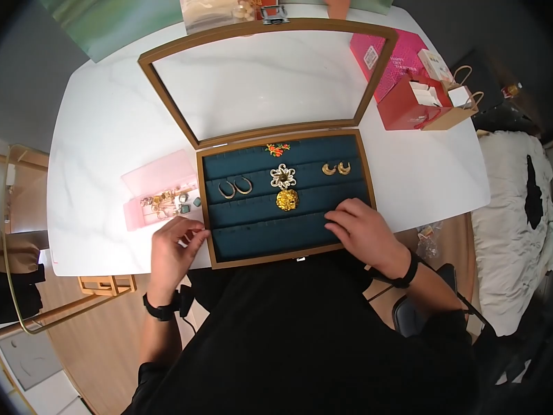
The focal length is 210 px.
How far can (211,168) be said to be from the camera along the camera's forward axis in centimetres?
42.2

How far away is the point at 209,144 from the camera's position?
0.406m

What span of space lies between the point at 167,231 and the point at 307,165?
0.296 m

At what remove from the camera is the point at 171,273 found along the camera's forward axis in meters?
0.302

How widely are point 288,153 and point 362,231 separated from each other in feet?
0.707

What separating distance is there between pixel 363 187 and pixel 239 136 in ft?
0.908

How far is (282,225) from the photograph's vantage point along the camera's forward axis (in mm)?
417

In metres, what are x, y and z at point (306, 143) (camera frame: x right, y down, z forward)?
(0.063, -0.135, 0.431)

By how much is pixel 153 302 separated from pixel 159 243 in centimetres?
11.1

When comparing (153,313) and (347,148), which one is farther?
(347,148)

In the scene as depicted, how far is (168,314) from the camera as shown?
314 millimetres

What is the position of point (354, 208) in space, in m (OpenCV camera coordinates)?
(0.132, 0.001, 0.346)

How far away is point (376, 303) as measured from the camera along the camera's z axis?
969 millimetres

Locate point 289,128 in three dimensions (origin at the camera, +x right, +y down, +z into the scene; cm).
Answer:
(2.7, -16.2, 41.7)

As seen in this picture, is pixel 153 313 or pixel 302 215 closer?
pixel 153 313

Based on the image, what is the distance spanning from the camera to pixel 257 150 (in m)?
0.426

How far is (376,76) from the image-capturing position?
0.277m

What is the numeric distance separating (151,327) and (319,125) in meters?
0.523

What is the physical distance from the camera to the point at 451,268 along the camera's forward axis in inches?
27.41

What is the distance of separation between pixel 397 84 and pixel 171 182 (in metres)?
0.545
